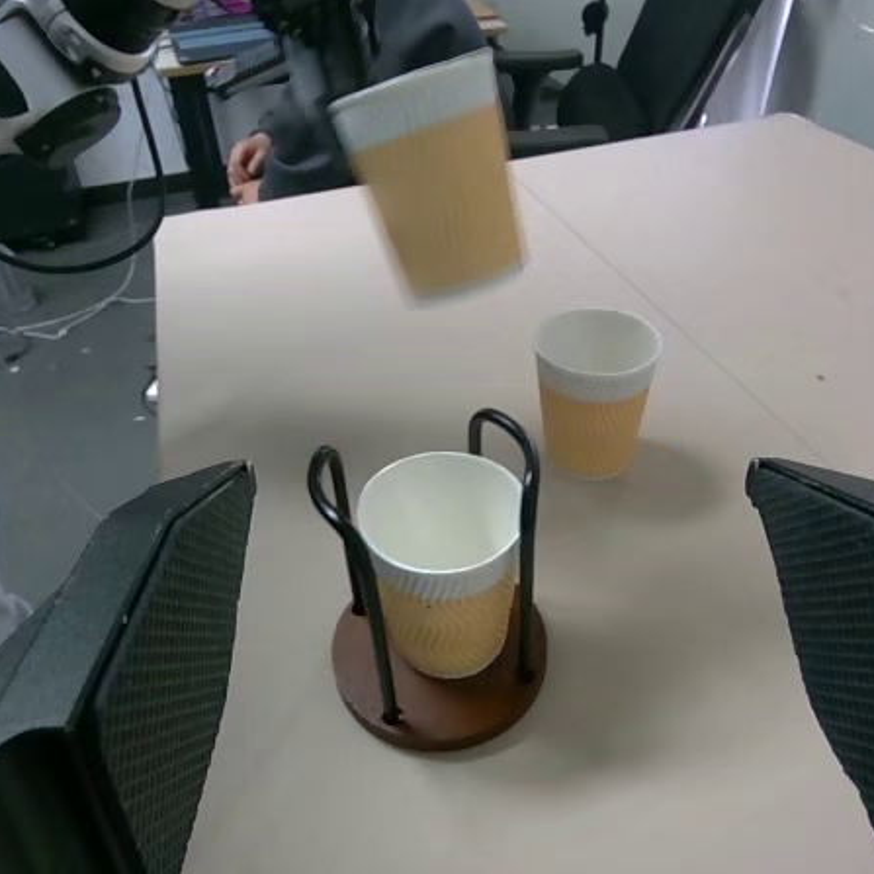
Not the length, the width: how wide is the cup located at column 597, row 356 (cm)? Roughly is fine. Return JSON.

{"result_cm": 6}

